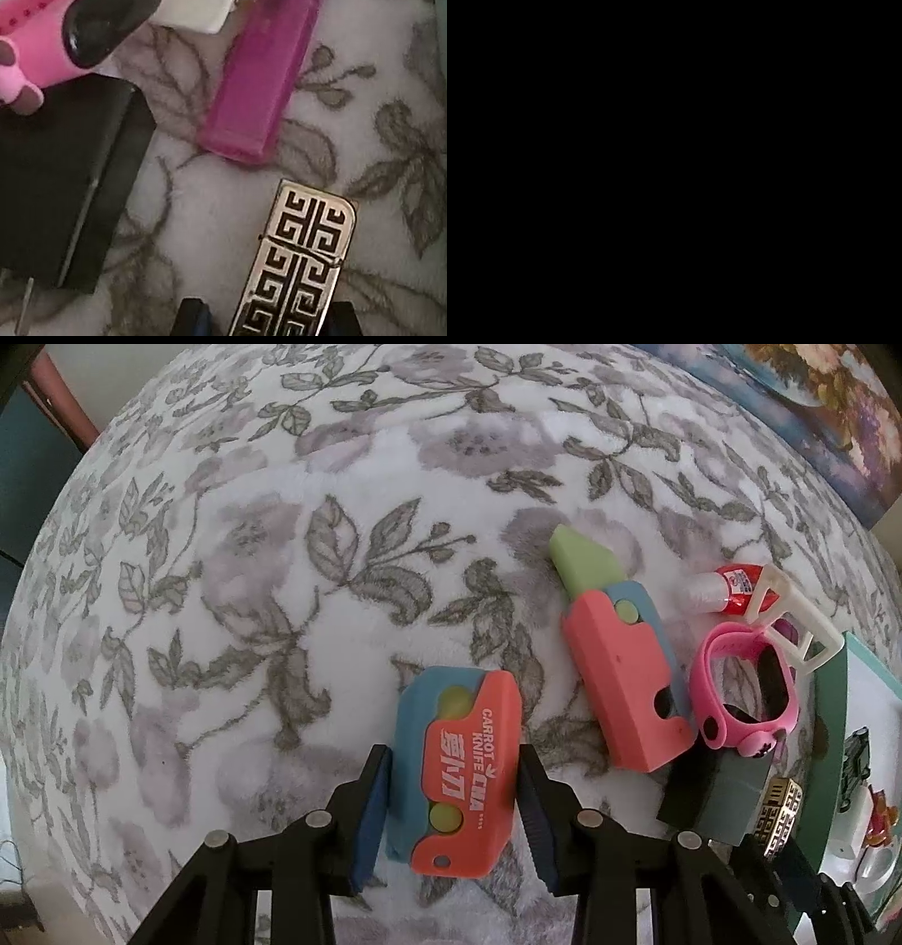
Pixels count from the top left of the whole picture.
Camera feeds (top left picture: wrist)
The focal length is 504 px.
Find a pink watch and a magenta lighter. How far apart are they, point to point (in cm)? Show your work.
Pink watch: pixel (56, 33), depth ≈ 9.8 cm
Magenta lighter: pixel (269, 64), depth ≈ 14.0 cm
Gap across the image ≈ 4.6 cm
Depth gap = 14.0 − 9.8 = 4.2 cm
Straight-line distance = √(gap across the image² + depth gap²) = √(4.6² + 4.2²) = 6.2 cm
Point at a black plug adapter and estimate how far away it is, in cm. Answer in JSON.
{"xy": [56, 188], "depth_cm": 10.8}
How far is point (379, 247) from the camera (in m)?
0.13
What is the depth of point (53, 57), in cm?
10.0
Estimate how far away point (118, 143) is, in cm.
11.5
